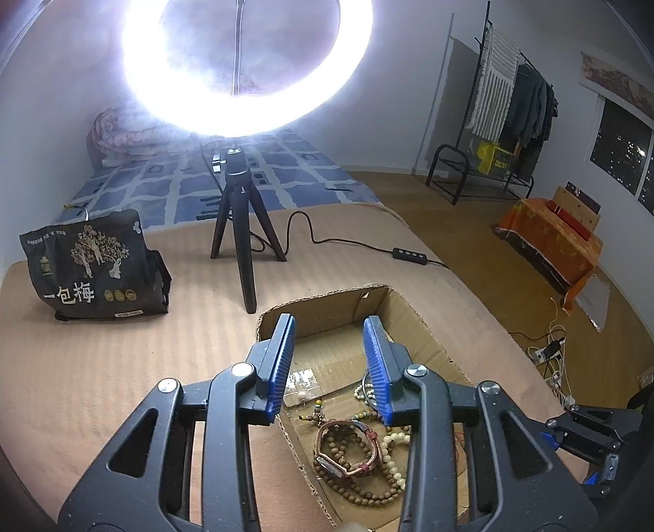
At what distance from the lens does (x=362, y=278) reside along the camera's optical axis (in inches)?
15.74

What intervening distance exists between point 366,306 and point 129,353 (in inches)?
12.25

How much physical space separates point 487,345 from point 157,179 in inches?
35.39

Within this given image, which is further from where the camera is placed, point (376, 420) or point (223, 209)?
point (223, 209)

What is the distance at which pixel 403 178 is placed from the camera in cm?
187.1

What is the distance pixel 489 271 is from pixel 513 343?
0.89m

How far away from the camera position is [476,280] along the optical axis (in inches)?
39.42

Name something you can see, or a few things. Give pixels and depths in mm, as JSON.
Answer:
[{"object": "watch", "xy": [348, 450], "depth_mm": 190}]

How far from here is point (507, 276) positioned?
1062 mm

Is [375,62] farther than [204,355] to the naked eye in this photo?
Yes

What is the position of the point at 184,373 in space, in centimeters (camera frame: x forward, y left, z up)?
(22.8, 16.1, -12.9)

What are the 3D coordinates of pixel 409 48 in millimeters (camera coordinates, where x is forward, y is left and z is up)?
(1244, -571, 1471)

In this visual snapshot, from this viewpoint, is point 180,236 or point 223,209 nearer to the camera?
point 223,209

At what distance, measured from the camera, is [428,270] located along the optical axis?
0.45m

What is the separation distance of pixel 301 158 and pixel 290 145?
0.20 metres

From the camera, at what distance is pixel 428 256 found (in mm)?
487

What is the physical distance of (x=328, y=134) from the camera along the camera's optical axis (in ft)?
4.98

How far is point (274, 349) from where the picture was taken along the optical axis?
0.09m
